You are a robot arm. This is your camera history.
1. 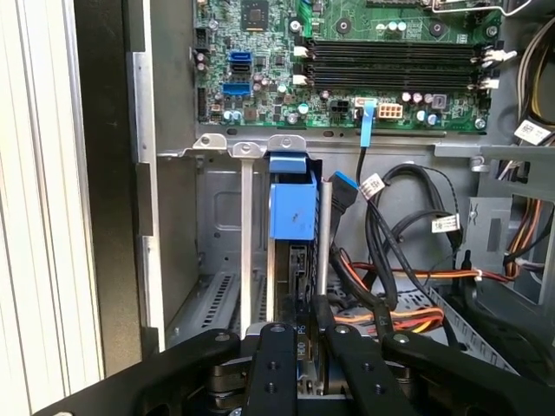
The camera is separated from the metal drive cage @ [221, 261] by 32.8 cm.
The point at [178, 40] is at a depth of 22.9 cm.
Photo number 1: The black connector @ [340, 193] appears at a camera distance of 25.0 cm.
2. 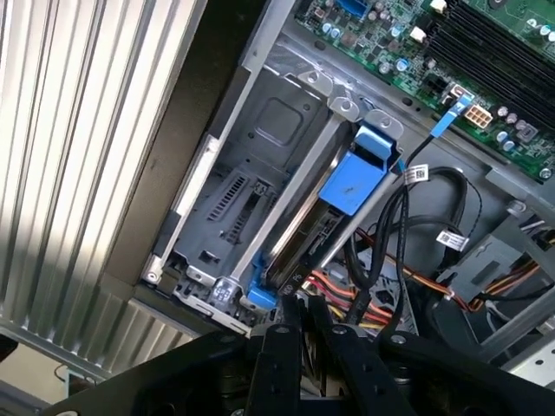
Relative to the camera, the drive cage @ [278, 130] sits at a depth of 31.4 cm.
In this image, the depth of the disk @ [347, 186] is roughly 16.1 cm.
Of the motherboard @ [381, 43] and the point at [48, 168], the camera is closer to the motherboard @ [381, 43].
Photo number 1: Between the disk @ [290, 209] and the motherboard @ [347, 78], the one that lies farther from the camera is the motherboard.
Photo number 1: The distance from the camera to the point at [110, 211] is 14.5 cm.
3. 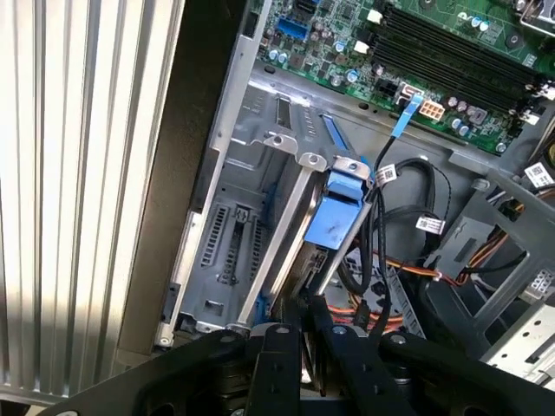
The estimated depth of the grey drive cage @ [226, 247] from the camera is 27.3 cm.
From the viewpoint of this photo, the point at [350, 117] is 30.0 cm away.
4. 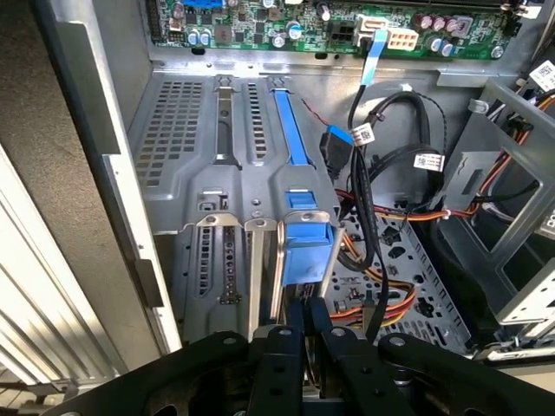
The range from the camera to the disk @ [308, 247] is 14.6 cm.
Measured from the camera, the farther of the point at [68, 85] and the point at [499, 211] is the point at [499, 211].
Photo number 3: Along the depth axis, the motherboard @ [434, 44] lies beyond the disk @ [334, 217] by 8.4 cm.
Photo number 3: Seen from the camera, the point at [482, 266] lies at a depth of 34.0 cm.
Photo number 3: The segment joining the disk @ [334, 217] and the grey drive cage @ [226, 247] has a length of 12.6 cm.
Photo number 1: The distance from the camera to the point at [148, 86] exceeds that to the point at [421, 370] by 3.9 cm.
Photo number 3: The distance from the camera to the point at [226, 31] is 11.6 cm.
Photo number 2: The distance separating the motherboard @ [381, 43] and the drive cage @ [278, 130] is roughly 11.0 cm.
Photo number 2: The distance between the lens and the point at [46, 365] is 176.9 cm.
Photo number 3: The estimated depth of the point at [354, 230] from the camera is 18.1 cm.
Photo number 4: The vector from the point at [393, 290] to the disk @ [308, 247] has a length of 16.2 cm.
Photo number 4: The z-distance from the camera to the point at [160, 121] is 18.9 cm.
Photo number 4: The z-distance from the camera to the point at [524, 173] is 27.2 cm.
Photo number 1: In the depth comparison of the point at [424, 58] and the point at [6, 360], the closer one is the point at [424, 58].
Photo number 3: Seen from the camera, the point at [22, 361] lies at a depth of 46.6 cm.
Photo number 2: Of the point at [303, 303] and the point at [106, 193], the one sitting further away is the point at [106, 193].
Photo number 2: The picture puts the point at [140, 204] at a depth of 16.5 cm.
